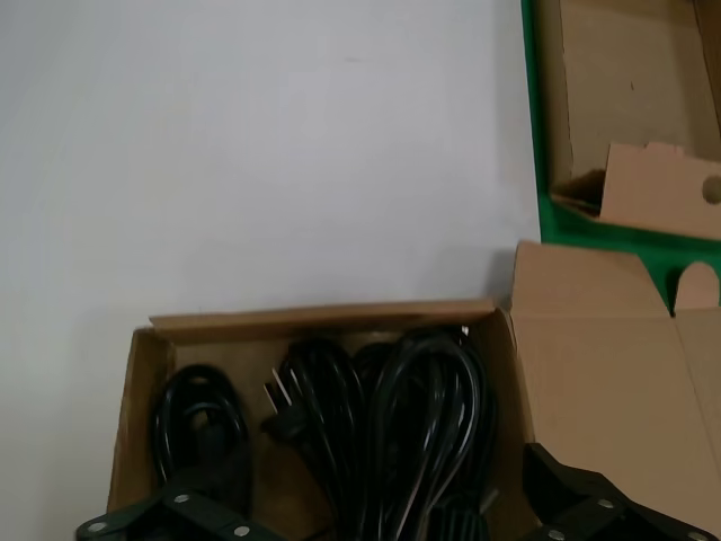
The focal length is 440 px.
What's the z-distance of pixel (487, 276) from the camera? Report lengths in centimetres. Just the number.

29.9

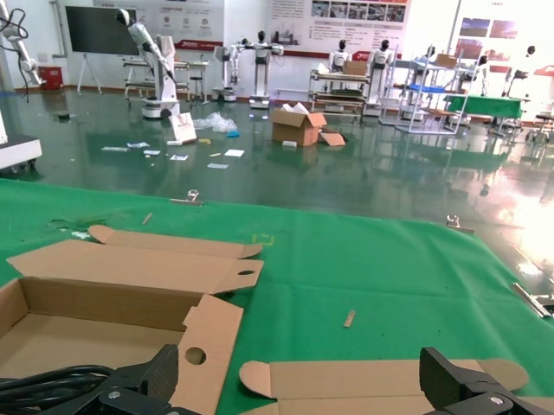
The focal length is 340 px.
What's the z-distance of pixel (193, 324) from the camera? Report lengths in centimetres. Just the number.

34.2

